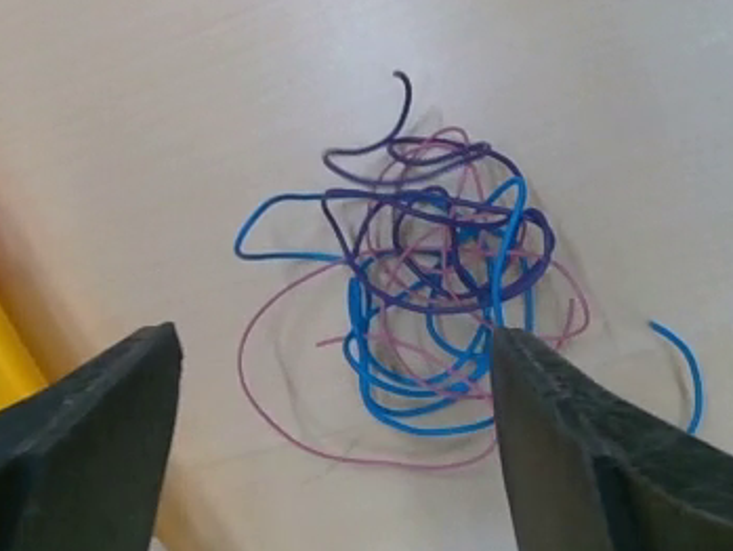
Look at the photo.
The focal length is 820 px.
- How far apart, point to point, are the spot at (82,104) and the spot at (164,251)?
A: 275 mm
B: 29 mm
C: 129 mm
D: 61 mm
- D: 61 mm
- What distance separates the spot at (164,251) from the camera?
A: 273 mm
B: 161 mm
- A: 273 mm
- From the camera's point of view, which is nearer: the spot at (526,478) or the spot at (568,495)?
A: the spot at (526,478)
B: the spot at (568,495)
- B: the spot at (568,495)
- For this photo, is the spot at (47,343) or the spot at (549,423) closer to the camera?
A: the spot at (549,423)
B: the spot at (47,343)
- A: the spot at (549,423)
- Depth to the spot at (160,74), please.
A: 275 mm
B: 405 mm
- A: 275 mm
